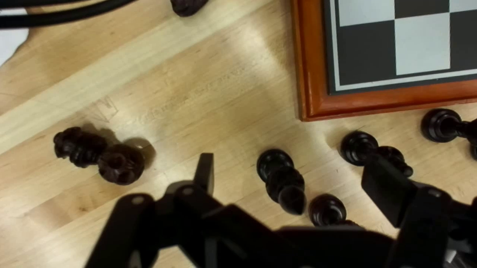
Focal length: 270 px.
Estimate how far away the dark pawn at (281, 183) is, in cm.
18.2
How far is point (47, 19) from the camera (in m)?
0.208
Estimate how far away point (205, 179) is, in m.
0.125
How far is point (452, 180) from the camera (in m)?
0.235
